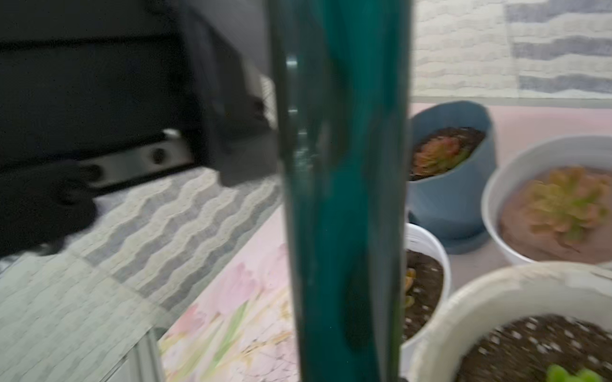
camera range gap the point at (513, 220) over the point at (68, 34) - 7 inches.
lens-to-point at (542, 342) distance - 7 inches.
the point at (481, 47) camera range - 21 inches.
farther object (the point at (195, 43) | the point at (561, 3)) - The point at (561, 3).
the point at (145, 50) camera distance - 4 inches.
